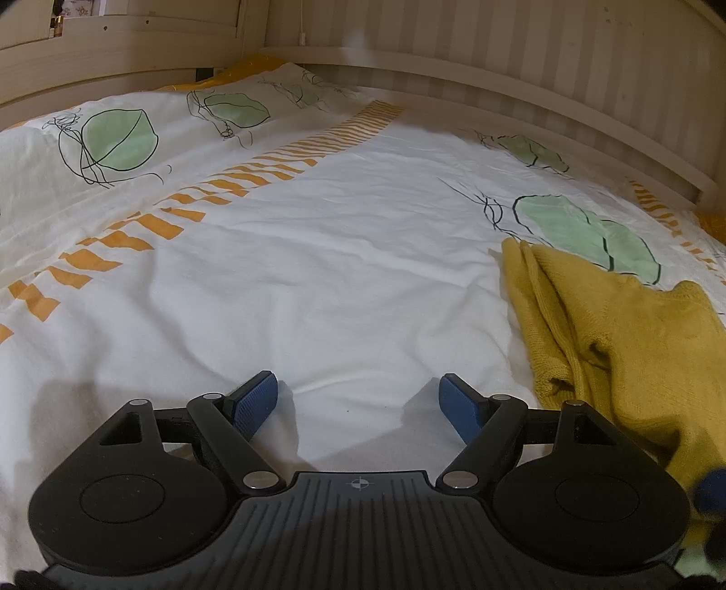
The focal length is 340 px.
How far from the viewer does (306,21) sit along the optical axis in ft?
2.823

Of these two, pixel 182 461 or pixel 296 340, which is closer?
pixel 182 461

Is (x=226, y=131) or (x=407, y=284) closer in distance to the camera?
(x=407, y=284)

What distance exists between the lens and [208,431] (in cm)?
7.6

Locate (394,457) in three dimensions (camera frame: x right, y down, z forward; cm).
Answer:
(1.2, 5.3, 10.8)

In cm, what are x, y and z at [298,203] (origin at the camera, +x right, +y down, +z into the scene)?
(-5.3, -8.8, 28.4)

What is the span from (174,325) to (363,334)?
90 mm

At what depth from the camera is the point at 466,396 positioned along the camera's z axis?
0.356ft

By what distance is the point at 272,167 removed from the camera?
374 millimetres

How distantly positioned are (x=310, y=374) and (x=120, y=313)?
4.04 inches

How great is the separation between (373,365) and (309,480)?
0.083 metres

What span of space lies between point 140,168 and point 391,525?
17.23 inches

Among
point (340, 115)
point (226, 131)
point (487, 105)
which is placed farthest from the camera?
point (487, 105)

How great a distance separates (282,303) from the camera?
167 mm

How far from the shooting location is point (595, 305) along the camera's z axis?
0.496ft

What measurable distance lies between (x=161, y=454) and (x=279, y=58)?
125.5 cm

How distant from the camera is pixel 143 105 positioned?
0.365 m

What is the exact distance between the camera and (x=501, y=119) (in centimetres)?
89.7

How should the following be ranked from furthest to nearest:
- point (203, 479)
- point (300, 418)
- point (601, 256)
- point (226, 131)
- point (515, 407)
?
point (226, 131)
point (601, 256)
point (300, 418)
point (515, 407)
point (203, 479)

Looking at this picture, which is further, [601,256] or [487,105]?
[487,105]

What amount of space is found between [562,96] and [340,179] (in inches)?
38.06

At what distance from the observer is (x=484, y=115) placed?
904mm

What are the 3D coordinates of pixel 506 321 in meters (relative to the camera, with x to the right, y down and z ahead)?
(0.086, 0.010, 0.183)
